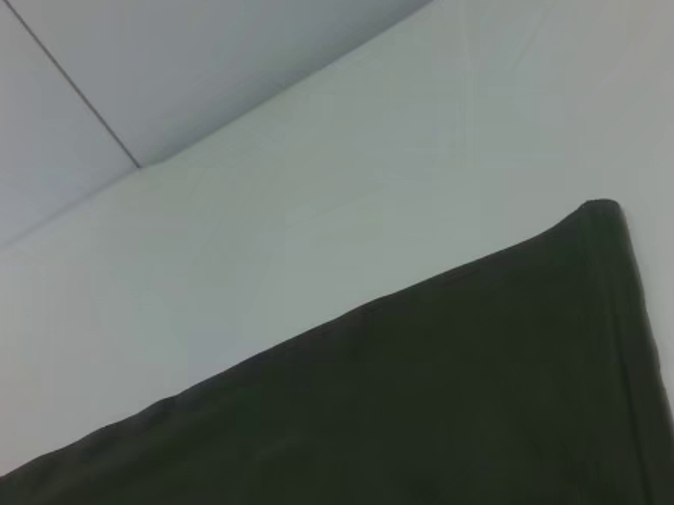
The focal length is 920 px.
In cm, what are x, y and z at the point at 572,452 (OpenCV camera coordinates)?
(8.5, 7.2, 34.0)

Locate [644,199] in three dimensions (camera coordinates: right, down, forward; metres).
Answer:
(0.143, -0.025, 0.442)

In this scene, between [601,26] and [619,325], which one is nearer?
[619,325]

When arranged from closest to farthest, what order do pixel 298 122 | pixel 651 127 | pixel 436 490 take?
pixel 436 490, pixel 651 127, pixel 298 122

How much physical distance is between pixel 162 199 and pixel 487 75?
36.9 cm

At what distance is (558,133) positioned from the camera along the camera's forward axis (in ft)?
1.767

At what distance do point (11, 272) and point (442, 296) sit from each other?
67.6 centimetres

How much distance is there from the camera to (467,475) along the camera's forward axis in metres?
0.361

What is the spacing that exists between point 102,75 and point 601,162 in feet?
2.026

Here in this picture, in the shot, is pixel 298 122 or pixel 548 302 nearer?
pixel 548 302

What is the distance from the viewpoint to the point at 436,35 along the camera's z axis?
31.58 inches

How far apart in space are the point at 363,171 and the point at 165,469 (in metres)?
0.266

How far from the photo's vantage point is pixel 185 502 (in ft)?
1.513

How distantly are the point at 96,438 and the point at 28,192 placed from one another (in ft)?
1.796

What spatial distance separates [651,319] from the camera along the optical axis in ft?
1.228

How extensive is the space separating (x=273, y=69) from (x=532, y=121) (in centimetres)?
42.9

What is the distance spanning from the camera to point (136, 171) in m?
1.023

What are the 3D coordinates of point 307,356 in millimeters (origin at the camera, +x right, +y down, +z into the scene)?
(-16, 57, 504)

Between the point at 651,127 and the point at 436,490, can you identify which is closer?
the point at 436,490

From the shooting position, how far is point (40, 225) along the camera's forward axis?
1.075m

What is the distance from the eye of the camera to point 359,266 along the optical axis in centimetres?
55.3

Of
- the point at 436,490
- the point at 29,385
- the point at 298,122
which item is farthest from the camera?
the point at 298,122

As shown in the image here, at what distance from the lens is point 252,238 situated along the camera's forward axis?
2.241 ft
